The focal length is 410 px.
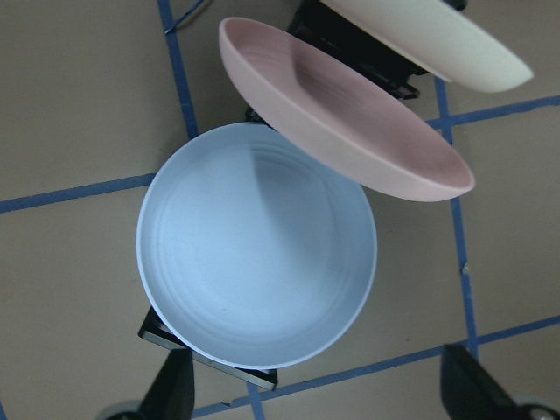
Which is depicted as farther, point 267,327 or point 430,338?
point 430,338

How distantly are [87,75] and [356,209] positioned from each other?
0.868 ft

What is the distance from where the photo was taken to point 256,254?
37.8 cm

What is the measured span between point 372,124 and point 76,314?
0.331 m

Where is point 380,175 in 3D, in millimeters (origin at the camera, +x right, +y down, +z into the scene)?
(49, -18, 216)

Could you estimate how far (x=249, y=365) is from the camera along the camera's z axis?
32.6 centimetres

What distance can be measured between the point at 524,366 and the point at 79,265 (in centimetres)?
49.7

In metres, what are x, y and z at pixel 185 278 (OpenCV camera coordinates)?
(-0.090, 0.061, 0.359)

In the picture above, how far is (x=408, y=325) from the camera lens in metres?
0.443

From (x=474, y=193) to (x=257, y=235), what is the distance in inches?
9.12

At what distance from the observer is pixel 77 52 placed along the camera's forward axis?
0.353 metres

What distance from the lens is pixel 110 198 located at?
381 mm

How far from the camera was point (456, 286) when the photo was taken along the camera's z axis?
17.41 inches

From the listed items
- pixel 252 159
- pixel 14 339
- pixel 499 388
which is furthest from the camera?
pixel 14 339

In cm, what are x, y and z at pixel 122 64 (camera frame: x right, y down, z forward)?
(-14.5, -12.8, 36.0)

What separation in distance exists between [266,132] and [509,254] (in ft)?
0.977

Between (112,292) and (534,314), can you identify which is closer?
(112,292)

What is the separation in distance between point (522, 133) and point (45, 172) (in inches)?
18.36

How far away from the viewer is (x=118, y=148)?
1.226 feet

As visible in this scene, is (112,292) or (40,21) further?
(112,292)

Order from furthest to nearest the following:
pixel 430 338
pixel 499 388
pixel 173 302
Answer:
pixel 430 338 → pixel 173 302 → pixel 499 388

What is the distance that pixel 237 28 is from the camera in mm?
278

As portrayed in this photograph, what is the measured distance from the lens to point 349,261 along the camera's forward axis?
1.206 feet
